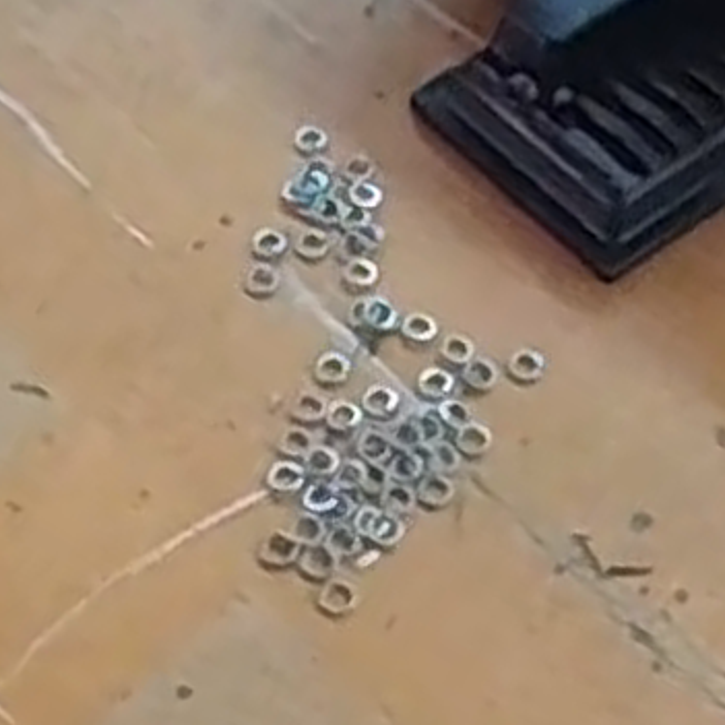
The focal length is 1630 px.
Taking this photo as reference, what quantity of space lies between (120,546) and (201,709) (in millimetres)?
42

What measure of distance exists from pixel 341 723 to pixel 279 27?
19.8cm

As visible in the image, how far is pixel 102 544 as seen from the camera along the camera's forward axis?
34.5 centimetres

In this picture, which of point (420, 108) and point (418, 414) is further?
point (420, 108)

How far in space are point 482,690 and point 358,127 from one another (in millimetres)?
158

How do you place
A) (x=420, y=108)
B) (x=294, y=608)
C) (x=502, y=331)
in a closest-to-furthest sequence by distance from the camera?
(x=294, y=608)
(x=502, y=331)
(x=420, y=108)

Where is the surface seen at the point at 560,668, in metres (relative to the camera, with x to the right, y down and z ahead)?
(0.041, 0.063, 0.329)

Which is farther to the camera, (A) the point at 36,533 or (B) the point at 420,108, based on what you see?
(B) the point at 420,108

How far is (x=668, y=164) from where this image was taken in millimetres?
390

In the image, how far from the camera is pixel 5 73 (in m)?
0.424

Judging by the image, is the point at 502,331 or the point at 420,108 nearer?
the point at 502,331

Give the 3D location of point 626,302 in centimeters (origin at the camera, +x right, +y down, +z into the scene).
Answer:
(6.3, -1.4, 38.6)

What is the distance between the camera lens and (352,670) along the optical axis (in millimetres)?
329

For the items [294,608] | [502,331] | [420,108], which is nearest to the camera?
[294,608]

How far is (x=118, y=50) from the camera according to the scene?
0.431m

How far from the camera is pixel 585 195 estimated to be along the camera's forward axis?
39.1 centimetres

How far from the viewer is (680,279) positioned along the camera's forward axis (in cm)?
38.9

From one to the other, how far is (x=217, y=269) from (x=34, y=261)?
0.042m

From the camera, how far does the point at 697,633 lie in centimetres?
33.3

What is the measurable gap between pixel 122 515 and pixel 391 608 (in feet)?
0.201

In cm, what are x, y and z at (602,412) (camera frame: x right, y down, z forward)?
(5.4, 1.1, 36.6)

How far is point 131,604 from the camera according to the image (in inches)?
13.26
